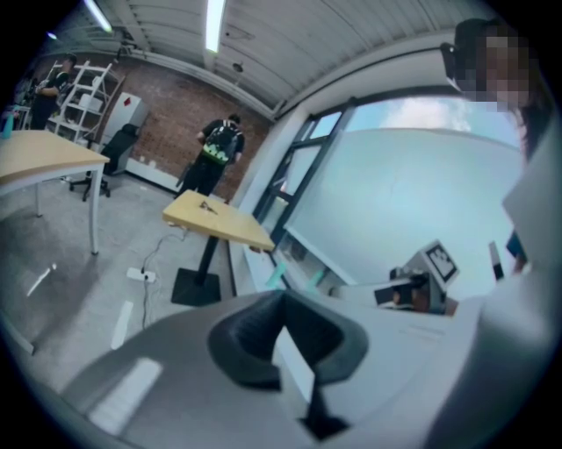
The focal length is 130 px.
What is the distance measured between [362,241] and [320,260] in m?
0.378

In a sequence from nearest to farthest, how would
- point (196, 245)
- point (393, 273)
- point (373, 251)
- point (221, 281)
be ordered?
point (393, 273), point (373, 251), point (221, 281), point (196, 245)

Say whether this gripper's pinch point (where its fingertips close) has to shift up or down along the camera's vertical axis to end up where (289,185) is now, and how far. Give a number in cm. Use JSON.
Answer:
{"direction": "up", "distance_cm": 56.5}

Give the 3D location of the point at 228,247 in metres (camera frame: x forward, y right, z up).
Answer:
(1.670, -0.709, -0.317)

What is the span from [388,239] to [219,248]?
1.834 meters

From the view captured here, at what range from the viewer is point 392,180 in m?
0.838

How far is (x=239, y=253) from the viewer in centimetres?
131.0

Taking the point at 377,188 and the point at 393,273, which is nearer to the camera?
the point at 393,273

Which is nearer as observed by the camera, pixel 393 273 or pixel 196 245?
pixel 393 273

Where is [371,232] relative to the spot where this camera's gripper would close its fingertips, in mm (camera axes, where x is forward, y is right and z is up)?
(765, 650, -13)

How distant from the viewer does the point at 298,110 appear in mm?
1809

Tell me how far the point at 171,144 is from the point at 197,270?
241.0cm

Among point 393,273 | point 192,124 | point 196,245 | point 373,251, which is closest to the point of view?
point 393,273

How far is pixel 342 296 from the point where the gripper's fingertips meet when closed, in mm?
72

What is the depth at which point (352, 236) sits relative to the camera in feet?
3.213

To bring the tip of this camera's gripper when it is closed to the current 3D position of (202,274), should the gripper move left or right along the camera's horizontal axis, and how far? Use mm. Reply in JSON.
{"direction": "left", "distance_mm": 657}

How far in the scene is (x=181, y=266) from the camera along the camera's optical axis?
1.059 metres

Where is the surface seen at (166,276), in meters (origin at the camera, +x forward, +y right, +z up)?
(0.858, -0.971, -0.444)

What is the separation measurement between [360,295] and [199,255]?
5.318 ft

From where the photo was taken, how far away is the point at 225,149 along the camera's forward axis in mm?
1289

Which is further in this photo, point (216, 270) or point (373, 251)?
point (216, 270)

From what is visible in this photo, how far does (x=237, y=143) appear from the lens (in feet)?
4.643

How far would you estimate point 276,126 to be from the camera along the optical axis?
2.276 meters

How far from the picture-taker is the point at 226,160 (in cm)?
138.9

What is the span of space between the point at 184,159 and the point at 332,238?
2.827 meters

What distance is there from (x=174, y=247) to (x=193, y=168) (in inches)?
37.59

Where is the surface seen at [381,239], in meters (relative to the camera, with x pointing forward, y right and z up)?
(0.799, 0.695, -0.112)
